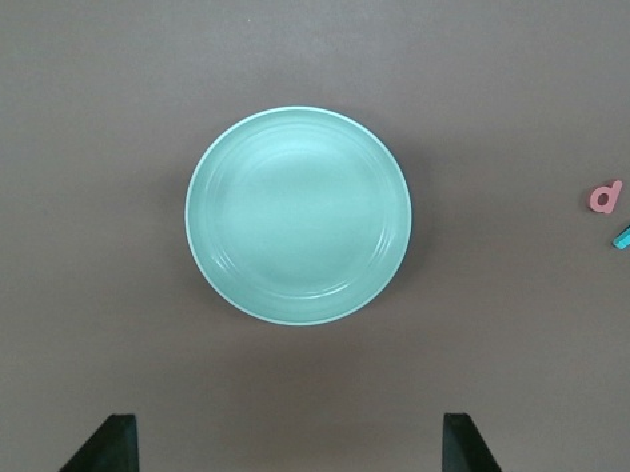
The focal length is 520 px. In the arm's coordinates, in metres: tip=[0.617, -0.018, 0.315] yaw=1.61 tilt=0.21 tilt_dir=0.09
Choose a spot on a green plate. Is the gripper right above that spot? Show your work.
Green plate: at (298, 214)
Going straight down, the gripper lands at: (308, 197)
Gap right in the picture ≈ -0.010 m
Gap up in the picture ≈ -0.015 m
Picture right, in the arm's axes = (cos(yaw), sin(yaw)) = (cos(1.61), sin(1.61)) = (-0.039, 0.999)
Picture up, in the arm's axes = (-sin(yaw), cos(yaw)) = (-0.999, -0.039)
Move = gap right × picture right + gap up × picture up = -0.010 × (-0.039, 0.999) + (-0.015) × (-0.999, -0.039) = (0.015, -0.009) m
Goal = tip + move = (0.617, -0.018) + (0.015, -0.009) = (0.632, -0.027) m
Length of the move = √(0.015² + (-0.009)²) = 0.017 m
Lined up (within 0.02 m)? 0.017 < 0.02, so yes
